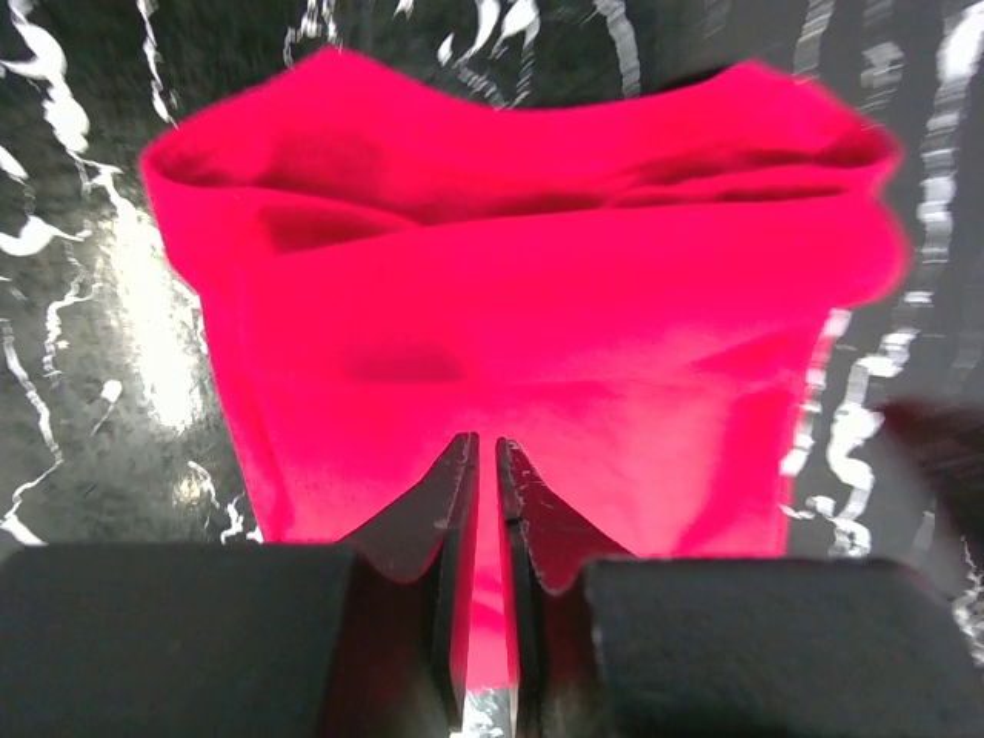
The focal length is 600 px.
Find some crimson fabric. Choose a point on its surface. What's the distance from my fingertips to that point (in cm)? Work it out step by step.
Where the fingertips would meet: at (486, 452), depth ≈ 14.9 cm
Crimson fabric: at (600, 285), depth ≈ 18.1 cm
Forward = object depth − fingertip depth = 18.1 − 14.9 = 3.2 cm
Right of the fingertips ≈ 3.4 cm
Down from the fingertips ≈ -4.6 cm
Total distance = √(forward² + right² + down²) = √(3.2² + 3.4² + (-4.6)²) = 6.6 cm
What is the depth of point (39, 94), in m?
0.15
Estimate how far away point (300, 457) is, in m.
0.18
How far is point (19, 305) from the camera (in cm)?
16.8
